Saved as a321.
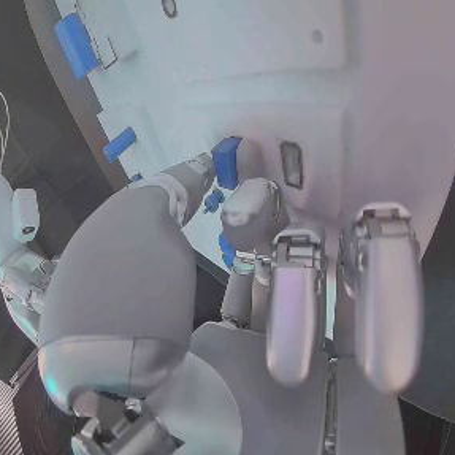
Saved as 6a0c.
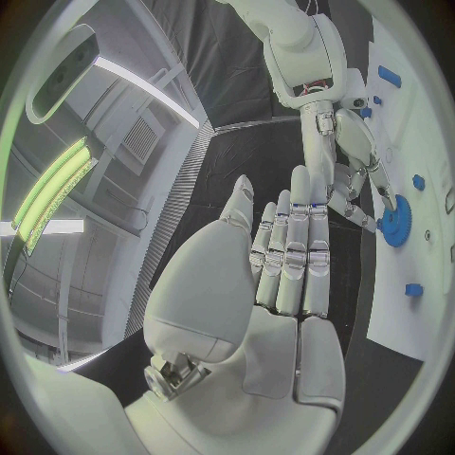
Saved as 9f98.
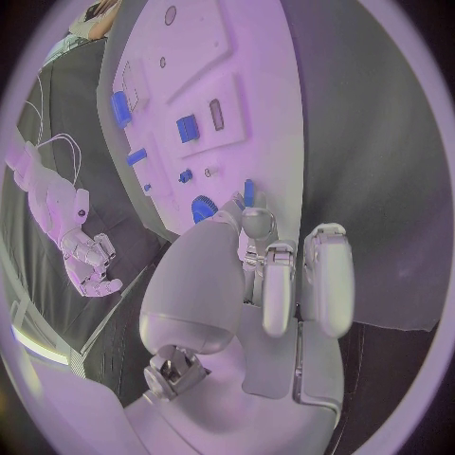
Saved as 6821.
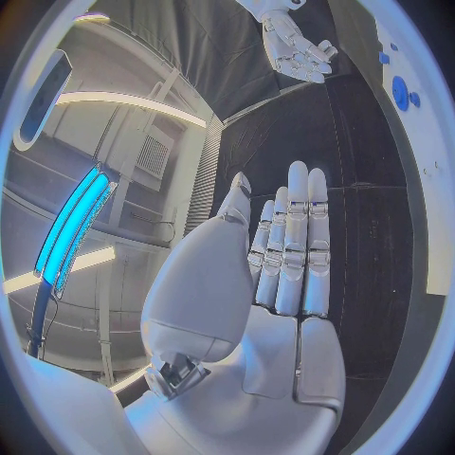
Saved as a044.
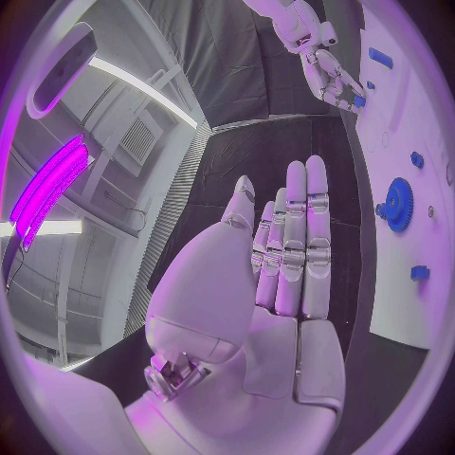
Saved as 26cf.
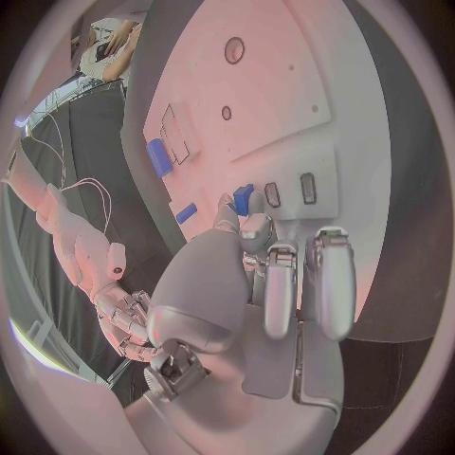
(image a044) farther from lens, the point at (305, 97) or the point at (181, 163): the point at (181, 163)
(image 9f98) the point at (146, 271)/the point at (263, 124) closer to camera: the point at (263, 124)
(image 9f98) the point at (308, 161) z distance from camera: 3.8 in
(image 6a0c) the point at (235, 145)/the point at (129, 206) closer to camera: the point at (235, 145)
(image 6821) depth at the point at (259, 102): 39.5 in
